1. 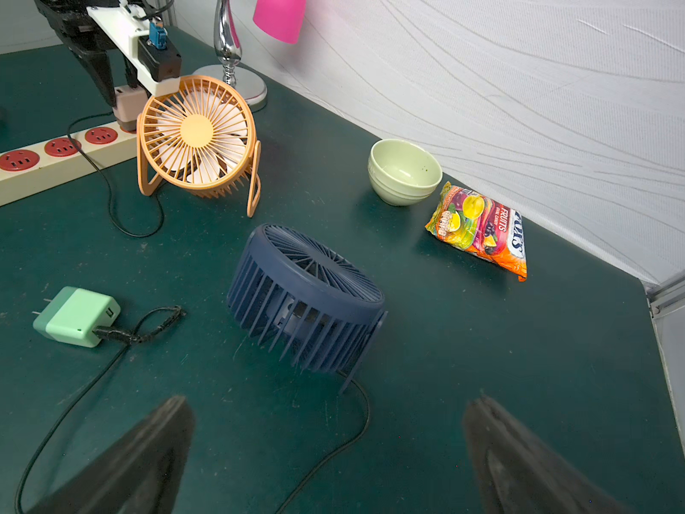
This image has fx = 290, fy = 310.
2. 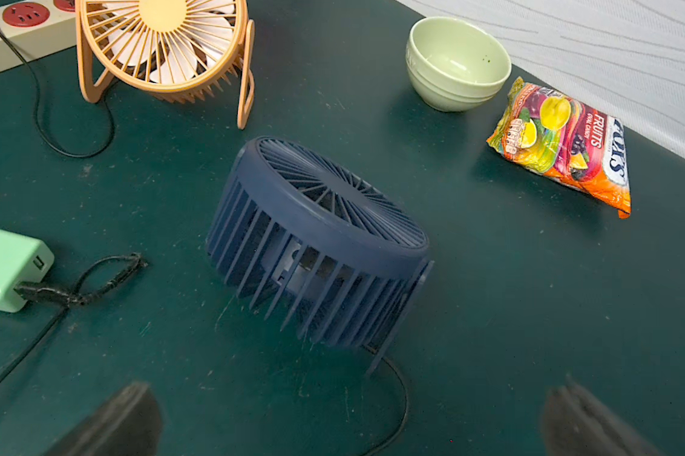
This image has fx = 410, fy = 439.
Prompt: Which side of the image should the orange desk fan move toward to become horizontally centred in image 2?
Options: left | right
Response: right

